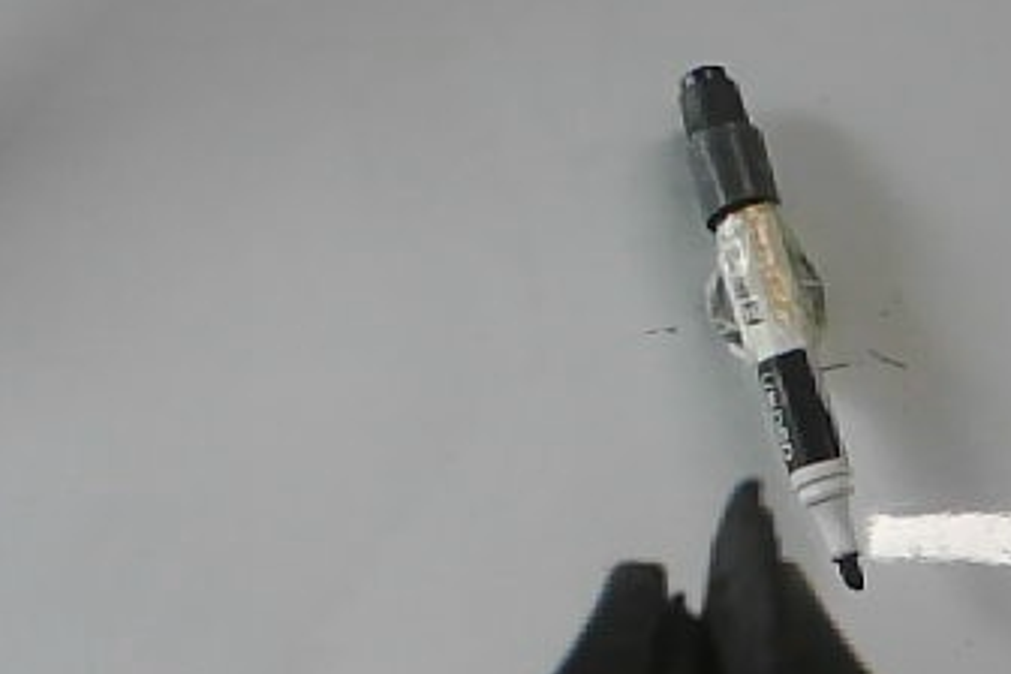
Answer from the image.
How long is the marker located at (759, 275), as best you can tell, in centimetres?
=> 13.5 centimetres
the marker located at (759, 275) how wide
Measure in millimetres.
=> 18 millimetres
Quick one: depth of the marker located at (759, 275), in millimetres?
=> 361 millimetres
